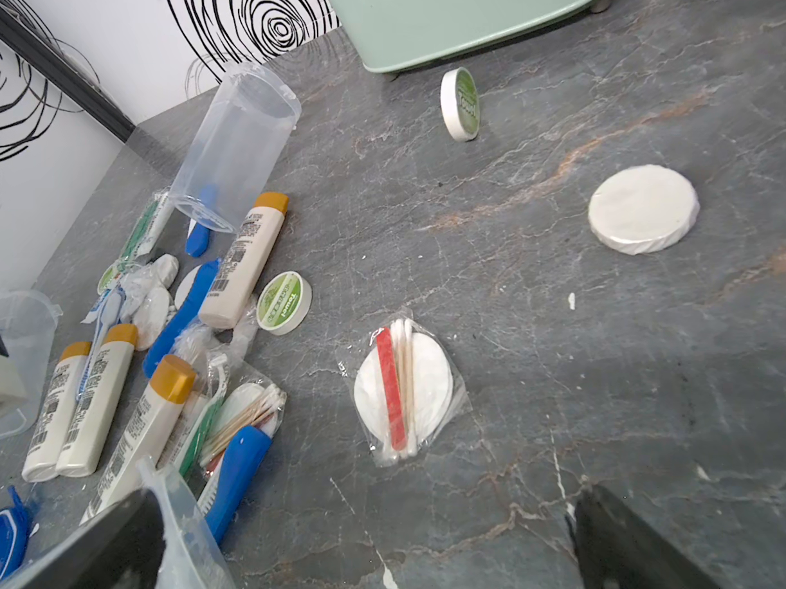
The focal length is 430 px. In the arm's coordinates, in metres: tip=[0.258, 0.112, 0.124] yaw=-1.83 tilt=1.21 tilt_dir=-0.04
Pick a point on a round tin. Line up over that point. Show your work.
Round tin: at (285, 294)
Spot straight below the gripper: (520, 572)
Gap right in the picture ≈ -0.135 m
Gap up in the picture ≈ 0.166 m
Picture right, in the arm's axes = (cos(yaw), sin(yaw)) = (cos(-1.83), sin(-1.83)) = (-0.256, -0.967)
Picture up, in the arm's axes = (-sin(yaw), cos(yaw)) = (0.967, -0.256)
Move = gap right × picture right + gap up × picture up = -0.135 × (-0.256, -0.967) + 0.166 × (0.967, -0.256) = (0.195, 0.088) m
Goal = tip + move = (0.258, 0.112) + (0.195, 0.088) = (0.453, 0.200) m
Length of the move = √(0.195² + 0.088²) = 0.214 m
Lined up before moving (within 0.02 m)? 0.214 ≥ 0.02, so no
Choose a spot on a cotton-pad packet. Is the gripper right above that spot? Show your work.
Cotton-pad packet: at (402, 393)
Spot straight below the gripper: (520, 572)
Gap right in the picture ≈ -0.045 m
Gap up in the picture ≈ 0.076 m
Picture right, in the arm's axes = (cos(yaw), sin(yaw)) = (cos(-1.83), sin(-1.83)) = (-0.256, -0.967)
Picture up, in the arm's axes = (-sin(yaw), cos(yaw)) = (0.967, -0.256)
Move = gap right × picture right + gap up × picture up = -0.045 × (-0.256, -0.967) + 0.076 × (0.967, -0.256) = (0.085, 0.024) m
Goal = tip + move = (0.258, 0.112) + (0.085, 0.024) = (0.343, 0.136) m
Length of the move = √(0.085² + 0.024²) = 0.088 m
Lined up (within 0.02 m)? 0.088 ≥ 0.02, so no
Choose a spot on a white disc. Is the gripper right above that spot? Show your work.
White disc: at (642, 208)
Spot straight below the gripper: (520, 572)
Gap right in the picture ≈ 0.093 m
Gap up in the picture ≈ 0.134 m
Picture right, in the arm's axes = (cos(yaw), sin(yaw)) = (cos(-1.83), sin(-1.83)) = (-0.256, -0.967)
Picture up, in the arm's axes = (-sin(yaw), cos(yaw)) = (0.967, -0.256)
Move = gap right × picture right + gap up × picture up = 0.093 × (-0.256, -0.967) + 0.134 × (0.967, -0.256) = (0.106, -0.124) m
Goal = tip + move = (0.258, 0.112) + (0.106, -0.124) = (0.364, -0.012) m
Length of the move = √(0.106² + (-0.124)²) = 0.163 m
Lined up (within 0.02 m)? 0.163 ≥ 0.02, so no
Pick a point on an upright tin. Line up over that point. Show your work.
Upright tin: at (460, 103)
Spot straight below the gripper: (520, 572)
Gap right in the picture ≈ 0.022 m (as if seen from straight overhead; perspective puts the point's pixel left of the landing spot)
Gap up in the picture ≈ 0.248 m
Picture right, in the arm's axes = (cos(yaw), sin(yaw)) = (cos(-1.83), sin(-1.83)) = (-0.256, -0.967)
Picture up, in the arm's axes = (-sin(yaw), cos(yaw)) = (0.967, -0.256)
Move = gap right × picture right + gap up × picture up = 0.022 × (-0.256, -0.967) + 0.248 × (0.967, -0.256) = (0.234, -0.085) m
Goal = tip + move = (0.258, 0.112) + (0.234, -0.085) = (0.492, 0.027) m
Length of the move = √(0.234² + (-0.085)²) = 0.249 m
Lined up before moving (within 0.02 m)? 0.249 ≥ 0.02, so no
